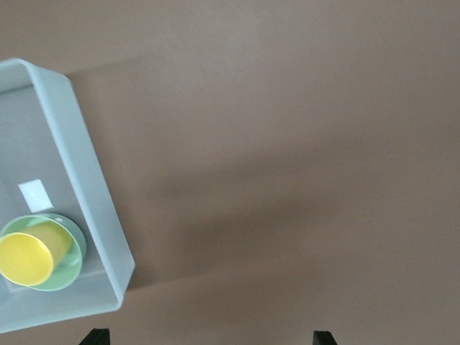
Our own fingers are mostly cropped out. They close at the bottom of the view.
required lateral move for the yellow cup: Left.
